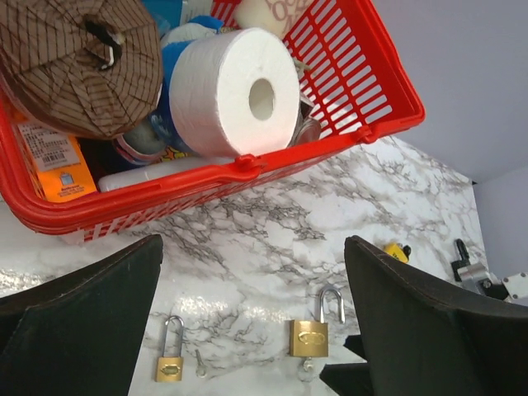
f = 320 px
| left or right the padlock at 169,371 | left |
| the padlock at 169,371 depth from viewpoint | 0.375 m |
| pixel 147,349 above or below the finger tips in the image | below |
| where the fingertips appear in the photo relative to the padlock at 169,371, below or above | above |
